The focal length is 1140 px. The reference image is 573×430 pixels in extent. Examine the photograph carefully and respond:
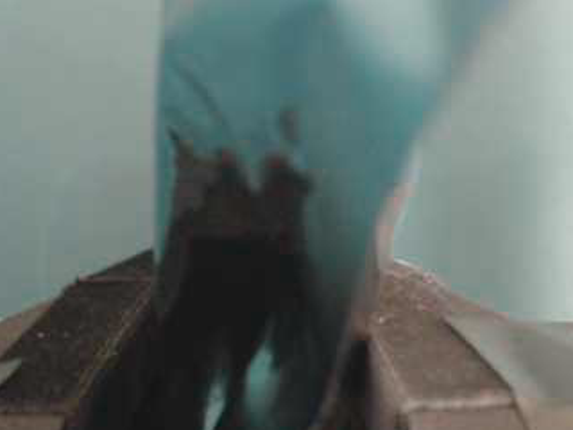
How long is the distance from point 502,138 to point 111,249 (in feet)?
0.275

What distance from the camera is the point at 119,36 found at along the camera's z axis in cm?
23.8

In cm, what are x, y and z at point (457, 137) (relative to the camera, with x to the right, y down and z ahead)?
(3.5, -1.6, 23.6)

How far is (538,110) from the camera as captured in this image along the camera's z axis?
241 mm

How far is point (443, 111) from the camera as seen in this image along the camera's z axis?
0.780ft

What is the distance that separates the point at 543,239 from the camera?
0.749 ft

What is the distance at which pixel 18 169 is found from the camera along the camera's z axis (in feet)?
0.731

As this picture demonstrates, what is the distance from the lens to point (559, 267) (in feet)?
0.741

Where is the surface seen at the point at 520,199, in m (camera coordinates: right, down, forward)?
(0.047, -0.003, 0.232)

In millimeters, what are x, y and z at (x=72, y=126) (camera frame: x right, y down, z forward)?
(-43, -18, 228)

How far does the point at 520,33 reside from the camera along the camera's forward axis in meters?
0.249

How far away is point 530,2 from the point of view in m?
0.252

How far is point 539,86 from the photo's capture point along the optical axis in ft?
0.798
